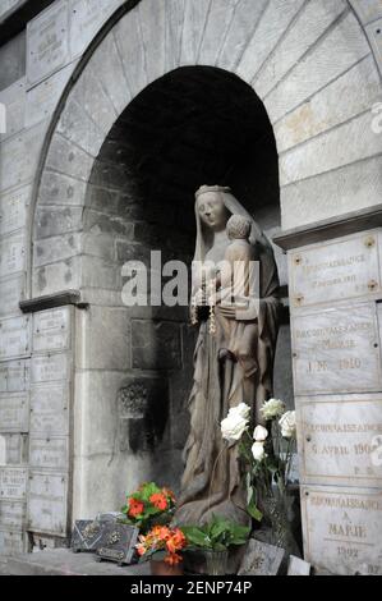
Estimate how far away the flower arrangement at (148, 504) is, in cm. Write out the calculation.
Endpoints: (133, 524), (168, 489)
Physical size ≈ 26.7 cm
Size in the image = √((168 - 133)² + (524 - 489)²) = 49 px
Focal length ≈ 650 px
Distance from the camera = focal length × physical size / size in the image = 650 × 26.7 / 49 = 354.2 cm
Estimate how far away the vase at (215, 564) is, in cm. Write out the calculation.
Endpoints: (216, 551), (216, 575)
Physical size ≈ 11.1 cm
Size in the image = 575 - 551 = 24 px
Distance from the camera = focal length × physical size / size in the image = 650 × 11.1 / 24 = 300.6 cm
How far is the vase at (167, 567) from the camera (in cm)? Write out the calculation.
Endpoints: (149, 567), (182, 568)
Physical size ≈ 14.9 cm
Size in the image = √((182 - 149)² + (568 - 567)²) = 33 px
Distance from the camera = focal length × physical size / size in the image = 650 × 14.9 / 33 = 293.5 cm
